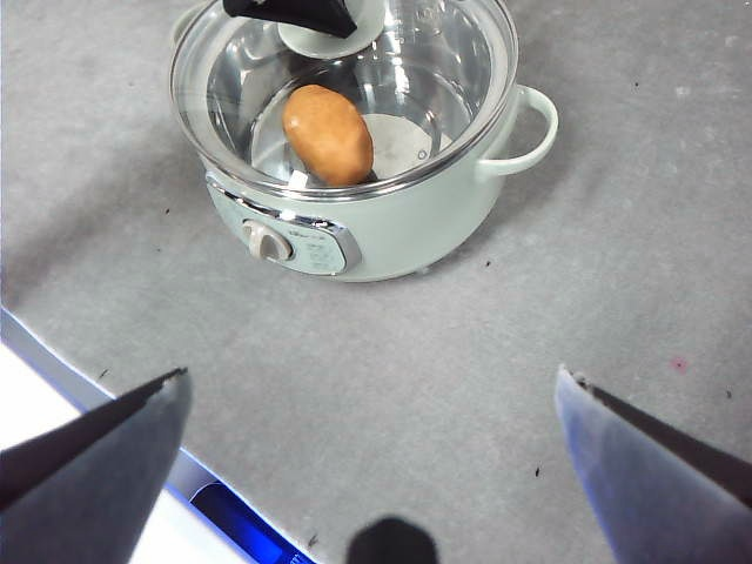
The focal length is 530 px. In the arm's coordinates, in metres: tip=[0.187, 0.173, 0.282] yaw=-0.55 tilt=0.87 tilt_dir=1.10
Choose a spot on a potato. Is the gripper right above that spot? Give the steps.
Potato: pixel (327, 134)
Where the gripper would land: (416, 502)
Gap right in the picture ≈ -0.057 m
Gap up in the picture ≈ 0.233 m
Picture right, in the arm's axes = (cos(yaw), sin(yaw)) = (cos(-0.55), sin(-0.55)) = (0.853, -0.523)
Picture up, in the arm's axes = (-sin(yaw), cos(yaw)) = (0.523, 0.853)
Move = gap right * picture right + gap up * picture up = -0.057 * (0.853, -0.523) + 0.233 * (0.523, 0.853) = (0.073, 0.229) m
Goal = tip + move = (0.187, 0.173) + (0.073, 0.229) = (0.260, 0.402) m
Distance to move = sqrt(0.073^2 + 0.229^2) = 0.240 m
Lined up (within 0.02 m)? 0.240 >= 0.02, so no
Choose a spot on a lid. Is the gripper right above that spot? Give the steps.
Lid: pixel (429, 85)
Where the gripper would land: (416, 502)
Gap right in the picture ≈ 0.019 m
Gap up in the picture ≈ 0.332 m
Picture right, in the arm's axes = (cos(yaw), sin(yaw)) = (cos(-0.55), sin(-0.55)) = (0.853, -0.523)
Picture up, in the arm's axes = (-sin(yaw), cos(yaw)) = (0.523, 0.853)
Move = gap right * picture right + gap up * picture up = 0.019 * (0.853, -0.523) + 0.332 * (0.523, 0.853) = (0.190, 0.273) m
Goal = tip + move = (0.187, 0.173) + (0.190, 0.273) = (0.377, 0.446) m
Distance to move = sqrt(0.190^2 + 0.273^2) = 0.333 m
Lined up (within 0.02 m)? 0.333 >= 0.02, so no
